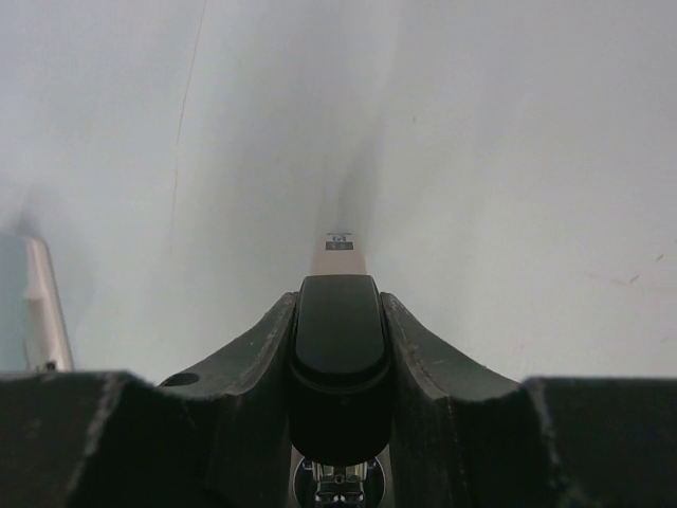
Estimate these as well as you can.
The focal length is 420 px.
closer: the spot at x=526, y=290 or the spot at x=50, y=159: the spot at x=526, y=290
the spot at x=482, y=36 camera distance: 25.7 cm
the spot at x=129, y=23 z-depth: 28.7 cm
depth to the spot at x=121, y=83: 28.4 cm
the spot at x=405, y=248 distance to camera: 25.3 cm
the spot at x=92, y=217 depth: 27.8 cm
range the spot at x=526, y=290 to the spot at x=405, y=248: 7.5 cm
